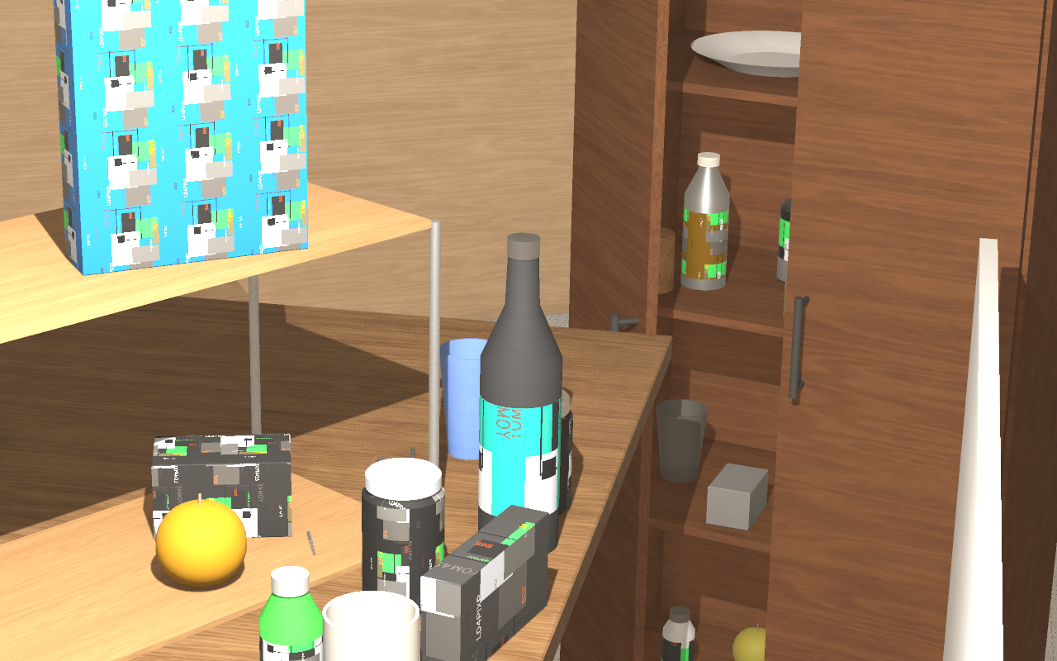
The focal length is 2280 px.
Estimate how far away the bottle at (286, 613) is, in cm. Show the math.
Physical size ≈ 4.8 cm
Edge pixels: (260, 613), (321, 613)
Apparent size = 321 - 260 = 61 px
Depth = focal length · physical size / apparent size = 2280 · 4.8 / 61 = 179.4 cm
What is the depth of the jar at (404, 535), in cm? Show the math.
Physical size ≈ 7.1 cm
Edge pixels: (362, 535), (443, 535)
Apparent size = 443 - 362 = 81 px
Depth = focal length · physical size / apparent size = 2280 · 7.1 / 81 = 199.9 cm
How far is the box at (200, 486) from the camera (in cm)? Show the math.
Physical size ≈ 12.9 cm
Edge pixels: (151, 488), (291, 484)
Apparent size = √((291 - 151)² + (488 - 484)²) = 140 px
Depth = focal length · physical size / apparent size = 2280 · 12.9 / 140 = 210.1 cm
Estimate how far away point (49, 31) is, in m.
4.414
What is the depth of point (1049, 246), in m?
2.862
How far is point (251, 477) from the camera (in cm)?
212.1
